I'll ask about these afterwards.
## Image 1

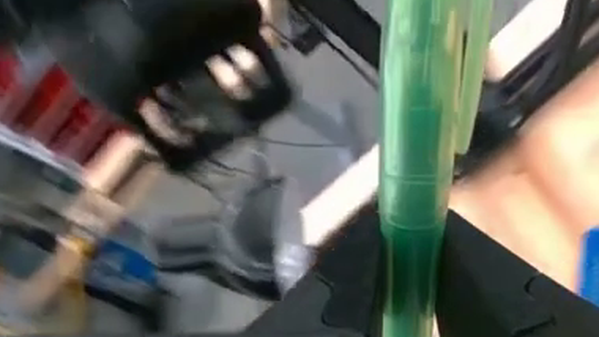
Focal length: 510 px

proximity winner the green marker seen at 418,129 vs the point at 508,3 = The green marker seen at 418,129.
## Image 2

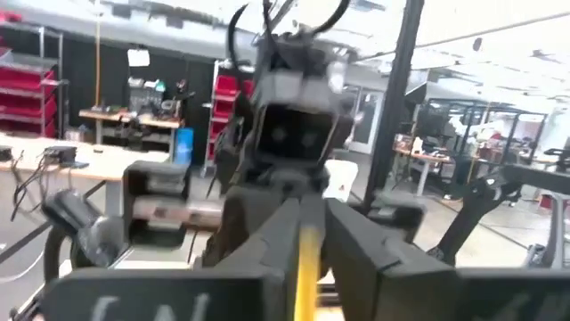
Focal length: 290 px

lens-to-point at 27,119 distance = 3.957 metres.
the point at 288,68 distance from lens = 0.213 metres.
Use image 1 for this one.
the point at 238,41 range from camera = 0.174 metres.
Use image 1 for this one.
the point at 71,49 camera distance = 0.172 metres.
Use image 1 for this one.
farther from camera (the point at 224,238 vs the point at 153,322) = The point at 153,322.
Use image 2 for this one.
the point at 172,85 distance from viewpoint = 4.641 metres.
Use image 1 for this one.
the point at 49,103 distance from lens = 4.882 metres.
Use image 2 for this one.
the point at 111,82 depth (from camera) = 4.409 metres.
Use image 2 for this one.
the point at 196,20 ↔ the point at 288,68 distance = 5.239 metres.
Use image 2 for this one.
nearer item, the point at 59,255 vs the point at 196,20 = The point at 59,255.
